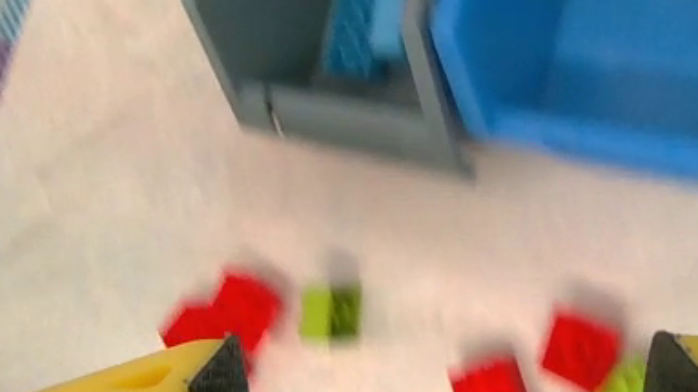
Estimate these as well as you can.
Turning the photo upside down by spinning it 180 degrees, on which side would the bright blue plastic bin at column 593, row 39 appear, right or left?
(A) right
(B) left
B
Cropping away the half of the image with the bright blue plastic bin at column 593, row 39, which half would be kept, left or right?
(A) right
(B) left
B
